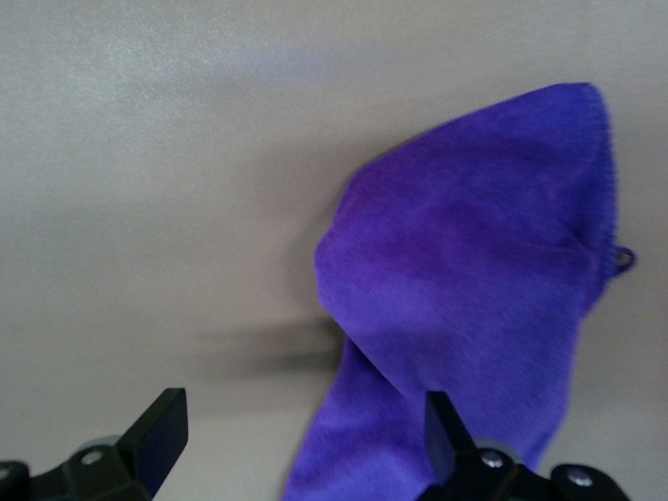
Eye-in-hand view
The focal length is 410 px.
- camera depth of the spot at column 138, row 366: 19.9cm
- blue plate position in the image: Blue plate not visible
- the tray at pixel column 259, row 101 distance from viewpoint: Not in frame
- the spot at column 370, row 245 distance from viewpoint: 15.3cm
